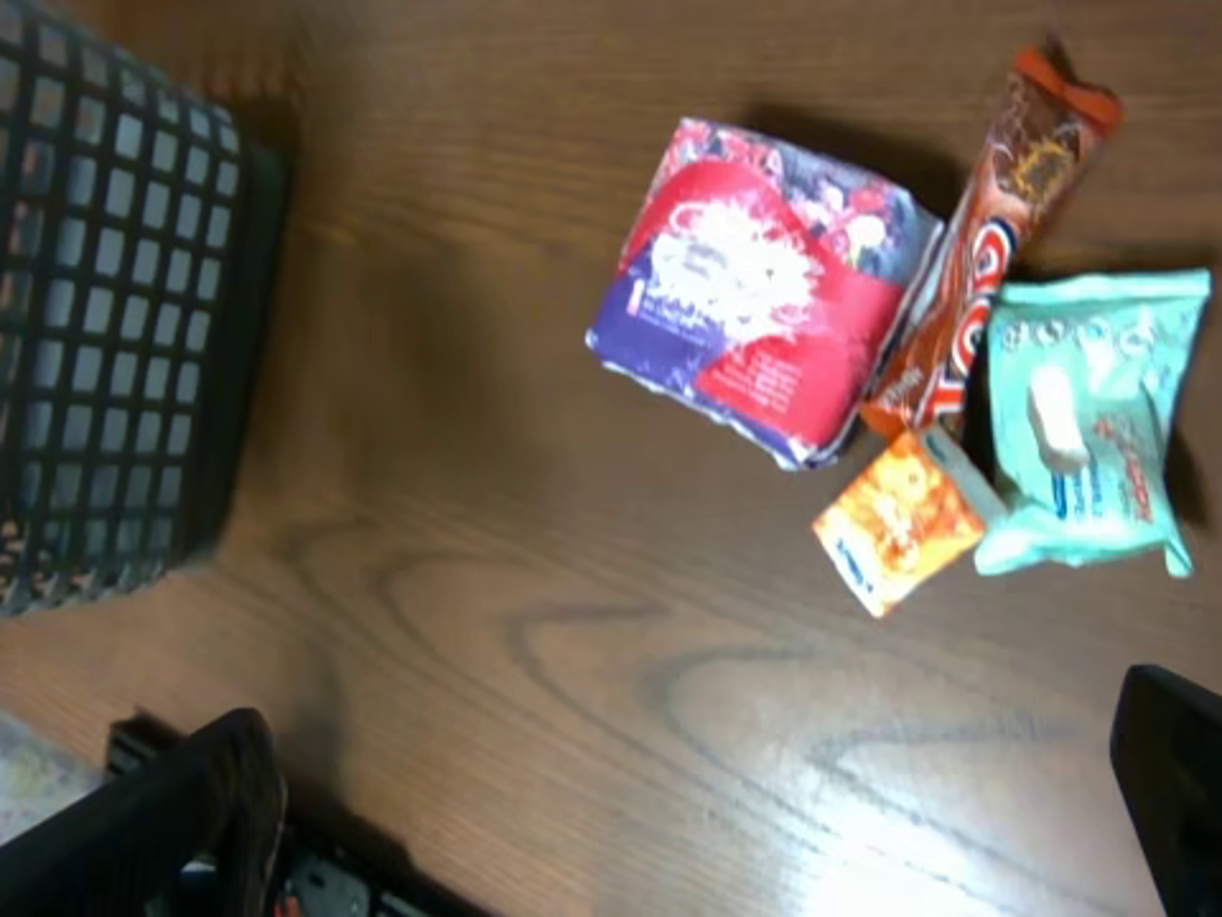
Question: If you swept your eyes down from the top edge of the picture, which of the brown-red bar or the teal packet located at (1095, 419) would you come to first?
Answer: the brown-red bar

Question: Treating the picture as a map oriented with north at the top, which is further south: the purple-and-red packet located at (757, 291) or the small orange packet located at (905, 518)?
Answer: the small orange packet

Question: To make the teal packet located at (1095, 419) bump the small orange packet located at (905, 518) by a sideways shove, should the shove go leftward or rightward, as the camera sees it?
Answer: leftward

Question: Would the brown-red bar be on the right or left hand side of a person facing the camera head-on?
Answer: left

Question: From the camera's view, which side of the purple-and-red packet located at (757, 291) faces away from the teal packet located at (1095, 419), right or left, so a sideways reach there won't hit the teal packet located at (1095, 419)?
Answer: left

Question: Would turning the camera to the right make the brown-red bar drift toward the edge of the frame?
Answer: no

